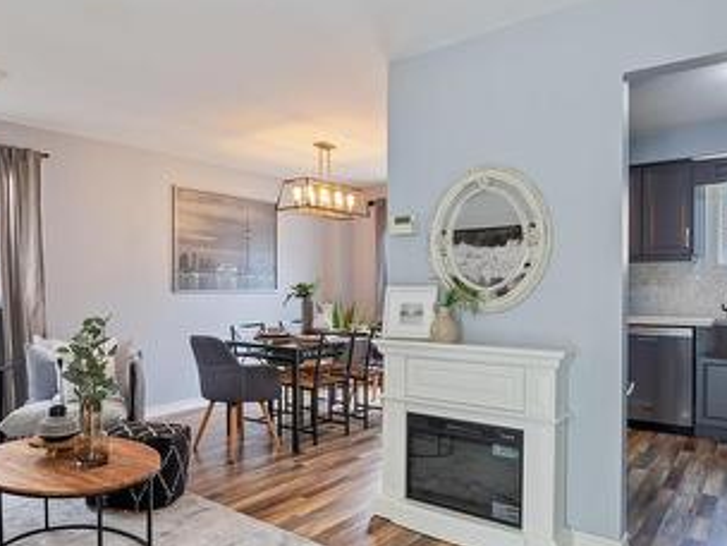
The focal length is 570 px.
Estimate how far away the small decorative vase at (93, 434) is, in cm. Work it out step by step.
Edges: (90, 402), (90, 467)
Real size ≈ 28.1 cm
Size in the image = 467 − 402 = 65 px
Distance = focal length × real size / size in the image = 570 × 28.1 / 65 = 246.4 cm
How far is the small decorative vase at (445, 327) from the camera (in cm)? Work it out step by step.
Edges: (445, 306), (446, 343)
Real size ≈ 19.7 cm
Size in the image = √((446 − 445)² + (343 − 306)²) = 37 px
Distance = focal length × real size / size in the image = 570 × 19.7 / 37 = 303.5 cm
